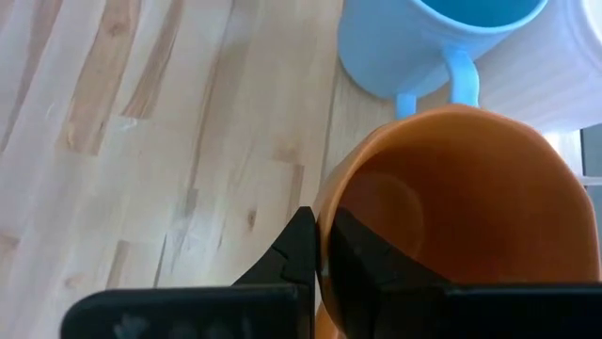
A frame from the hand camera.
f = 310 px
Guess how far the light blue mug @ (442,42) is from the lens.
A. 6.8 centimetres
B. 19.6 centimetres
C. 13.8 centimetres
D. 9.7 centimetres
C
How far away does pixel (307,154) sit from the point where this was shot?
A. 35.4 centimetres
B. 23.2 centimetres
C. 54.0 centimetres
A
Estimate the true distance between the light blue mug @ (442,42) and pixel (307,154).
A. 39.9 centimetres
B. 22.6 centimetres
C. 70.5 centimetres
B
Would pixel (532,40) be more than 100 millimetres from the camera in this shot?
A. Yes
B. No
A
